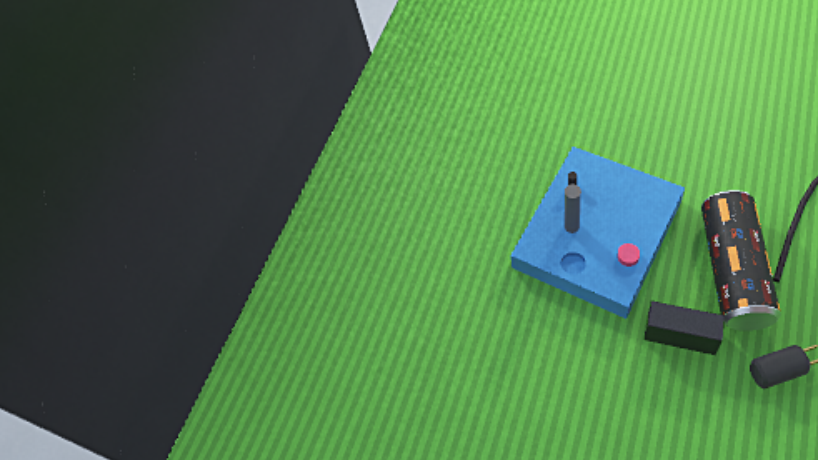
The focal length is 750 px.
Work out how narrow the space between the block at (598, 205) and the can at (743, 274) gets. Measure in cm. 2.3 cm
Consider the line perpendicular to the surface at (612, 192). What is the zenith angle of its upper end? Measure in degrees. 0 deg
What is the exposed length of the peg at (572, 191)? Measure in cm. 6.9 cm
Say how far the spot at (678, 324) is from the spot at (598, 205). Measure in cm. 15.3 cm
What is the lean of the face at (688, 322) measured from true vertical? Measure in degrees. 90 deg
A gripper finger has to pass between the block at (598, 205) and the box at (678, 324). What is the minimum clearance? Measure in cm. 1.7 cm
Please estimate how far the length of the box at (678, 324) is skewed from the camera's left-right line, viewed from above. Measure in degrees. 18 deg
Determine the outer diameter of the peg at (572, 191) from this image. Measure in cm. 1.6 cm
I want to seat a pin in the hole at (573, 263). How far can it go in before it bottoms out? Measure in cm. 0.7 cm
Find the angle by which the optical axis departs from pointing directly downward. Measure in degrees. 31 deg
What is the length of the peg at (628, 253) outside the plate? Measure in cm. 0.8 cm
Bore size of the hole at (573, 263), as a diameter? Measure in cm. 2.5 cm
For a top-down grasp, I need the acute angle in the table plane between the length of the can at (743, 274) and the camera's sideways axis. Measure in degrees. 87 deg
